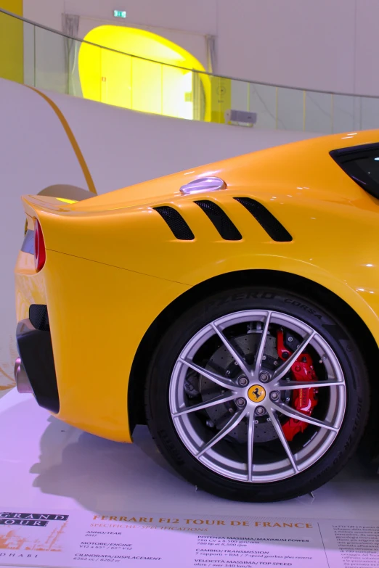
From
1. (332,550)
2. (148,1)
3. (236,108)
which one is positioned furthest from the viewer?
(148,1)

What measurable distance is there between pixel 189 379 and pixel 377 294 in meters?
0.65

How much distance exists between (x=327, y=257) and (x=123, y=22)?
10.1 meters

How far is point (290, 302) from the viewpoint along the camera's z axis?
55.7 inches

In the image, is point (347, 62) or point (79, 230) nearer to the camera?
point (79, 230)

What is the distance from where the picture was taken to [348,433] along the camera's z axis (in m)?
1.44

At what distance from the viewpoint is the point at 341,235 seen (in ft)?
4.60

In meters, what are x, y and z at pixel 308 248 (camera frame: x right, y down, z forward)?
(0.36, -0.11, 1.39)

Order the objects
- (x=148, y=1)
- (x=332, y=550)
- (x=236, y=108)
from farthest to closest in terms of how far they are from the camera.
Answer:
(x=148, y=1), (x=236, y=108), (x=332, y=550)

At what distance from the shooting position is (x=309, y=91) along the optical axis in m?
7.88

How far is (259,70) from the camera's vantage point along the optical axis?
403 inches

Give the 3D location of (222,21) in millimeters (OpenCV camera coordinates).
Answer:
(717, -5702, 10047)

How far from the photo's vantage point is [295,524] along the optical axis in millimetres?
1383

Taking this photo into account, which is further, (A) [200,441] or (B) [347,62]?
(B) [347,62]

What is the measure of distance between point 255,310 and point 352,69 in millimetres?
11035

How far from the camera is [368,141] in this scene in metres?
1.68

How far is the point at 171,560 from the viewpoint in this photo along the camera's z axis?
125 cm

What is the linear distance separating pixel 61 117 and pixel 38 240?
165 inches

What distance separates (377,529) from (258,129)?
21.4 ft

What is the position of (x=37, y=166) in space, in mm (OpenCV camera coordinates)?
(-1569, -1213, 4777)

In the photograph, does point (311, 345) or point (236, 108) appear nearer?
point (311, 345)

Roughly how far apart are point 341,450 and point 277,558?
38 cm

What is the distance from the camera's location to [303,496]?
5.04ft
